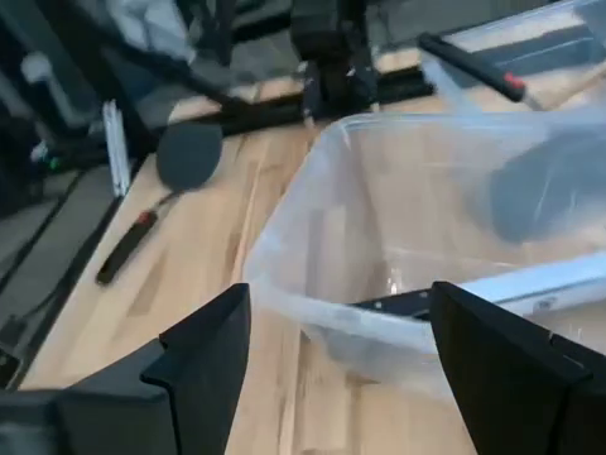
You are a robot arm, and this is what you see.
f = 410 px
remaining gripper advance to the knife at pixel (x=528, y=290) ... 18.7 centimetres
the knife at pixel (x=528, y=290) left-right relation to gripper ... Right
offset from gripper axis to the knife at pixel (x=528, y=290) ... Right by 16.4 centimetres, then down by 10.3 centimetres
